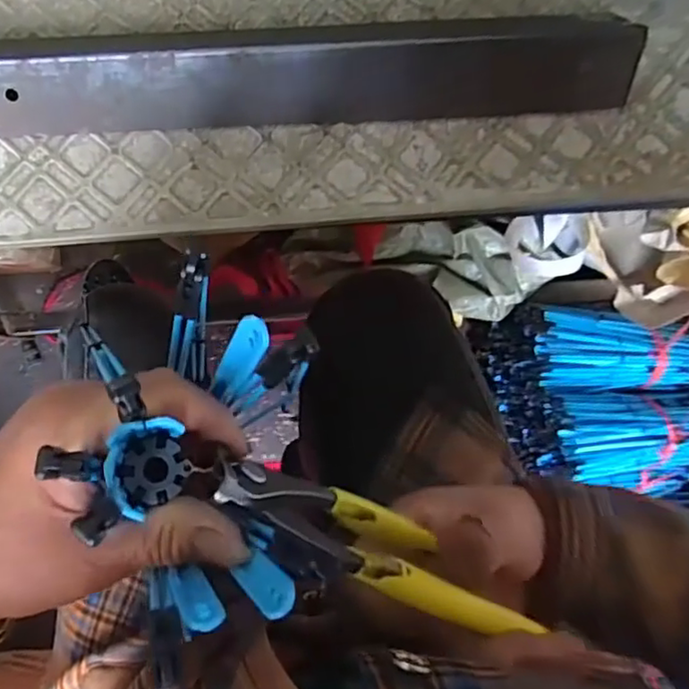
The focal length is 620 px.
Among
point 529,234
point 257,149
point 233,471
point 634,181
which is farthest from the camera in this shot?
point 529,234

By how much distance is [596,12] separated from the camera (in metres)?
0.314

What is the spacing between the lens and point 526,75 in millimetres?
299

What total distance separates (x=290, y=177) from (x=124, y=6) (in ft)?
0.383

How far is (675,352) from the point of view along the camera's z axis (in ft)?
3.085

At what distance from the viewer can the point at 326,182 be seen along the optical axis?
0.287 metres

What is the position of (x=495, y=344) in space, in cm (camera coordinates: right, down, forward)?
(21.7, -0.5, 101.1)

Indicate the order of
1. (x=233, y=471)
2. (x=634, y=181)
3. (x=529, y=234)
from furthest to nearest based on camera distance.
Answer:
(x=529, y=234), (x=634, y=181), (x=233, y=471)

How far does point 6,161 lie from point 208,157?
0.095 metres

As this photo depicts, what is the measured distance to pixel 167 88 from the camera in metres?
0.259

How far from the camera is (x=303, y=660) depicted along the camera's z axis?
10.56 inches

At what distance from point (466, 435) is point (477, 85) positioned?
27.5 cm

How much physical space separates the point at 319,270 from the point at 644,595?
0.713 m

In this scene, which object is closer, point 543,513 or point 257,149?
point 257,149

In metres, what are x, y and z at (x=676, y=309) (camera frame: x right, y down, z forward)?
(0.397, -0.050, 0.861)

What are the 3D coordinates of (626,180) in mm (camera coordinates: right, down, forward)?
(126, -78, 313)

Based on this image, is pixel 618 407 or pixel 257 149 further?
pixel 618 407

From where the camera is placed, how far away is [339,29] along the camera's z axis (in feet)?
0.963

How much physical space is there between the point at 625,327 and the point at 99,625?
30.35 inches

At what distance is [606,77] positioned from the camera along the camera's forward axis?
0.998 ft

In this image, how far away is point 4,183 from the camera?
0.258 meters

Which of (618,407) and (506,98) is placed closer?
(506,98)

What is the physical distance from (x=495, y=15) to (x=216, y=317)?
87.9 cm
